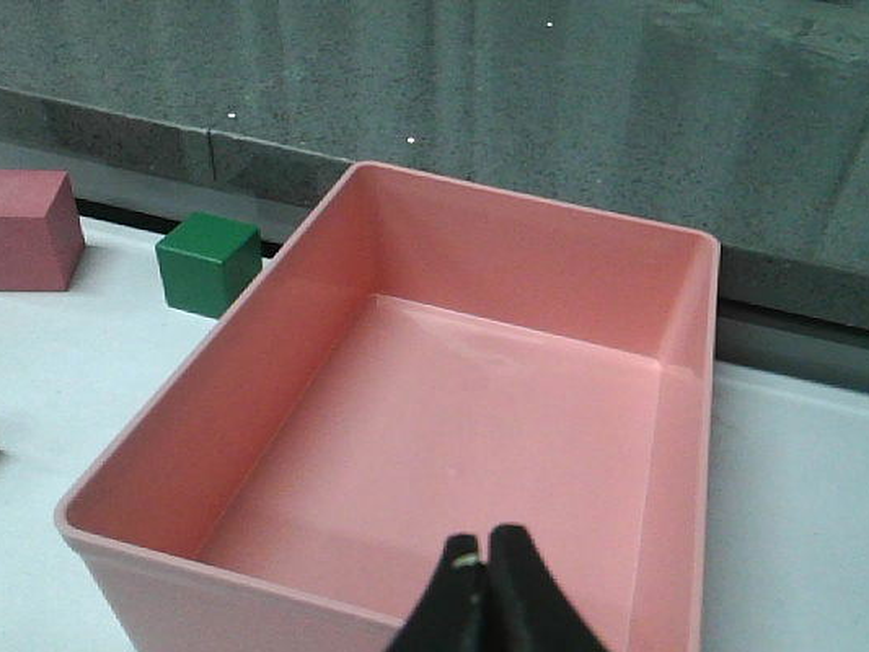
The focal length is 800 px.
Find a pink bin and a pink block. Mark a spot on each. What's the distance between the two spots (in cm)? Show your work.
Pink bin: at (457, 357), depth ≈ 54.1 cm
Pink block: at (25, 243), depth ≈ 52.9 cm
Difference in the image plane ≈ 29.1 cm
Depth difference = 54.1 − 52.9 = 1.2 cm
Straight-line distance = √(difference in the image plane² + depth difference²) = √(29.1² + 1.2²) = 29.1 cm
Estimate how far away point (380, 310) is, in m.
0.572
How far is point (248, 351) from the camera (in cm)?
41.6
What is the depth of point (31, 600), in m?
0.382
